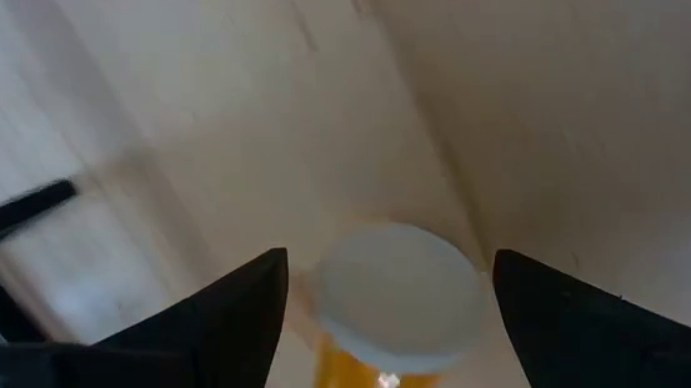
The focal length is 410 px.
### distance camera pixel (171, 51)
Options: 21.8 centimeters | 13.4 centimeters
13.4 centimeters

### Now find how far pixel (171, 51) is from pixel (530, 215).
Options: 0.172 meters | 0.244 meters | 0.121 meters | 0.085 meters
0.121 meters

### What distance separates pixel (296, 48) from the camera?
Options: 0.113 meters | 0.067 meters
0.113 meters

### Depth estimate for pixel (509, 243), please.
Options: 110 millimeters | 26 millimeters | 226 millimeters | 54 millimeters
110 millimeters

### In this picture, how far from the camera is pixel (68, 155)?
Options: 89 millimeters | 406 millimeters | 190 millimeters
190 millimeters

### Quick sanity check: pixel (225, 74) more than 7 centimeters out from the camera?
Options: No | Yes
Yes

